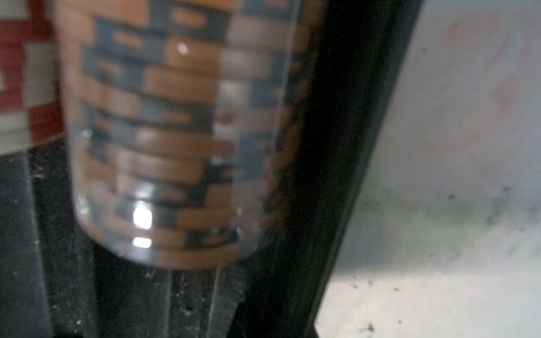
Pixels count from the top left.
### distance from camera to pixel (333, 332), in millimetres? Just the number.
121

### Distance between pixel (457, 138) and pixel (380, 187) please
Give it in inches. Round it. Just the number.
1

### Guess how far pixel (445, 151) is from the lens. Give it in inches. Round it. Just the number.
3

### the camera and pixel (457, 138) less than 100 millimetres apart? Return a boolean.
True

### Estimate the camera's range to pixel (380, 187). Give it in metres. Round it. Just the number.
0.09

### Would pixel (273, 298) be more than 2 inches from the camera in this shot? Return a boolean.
True

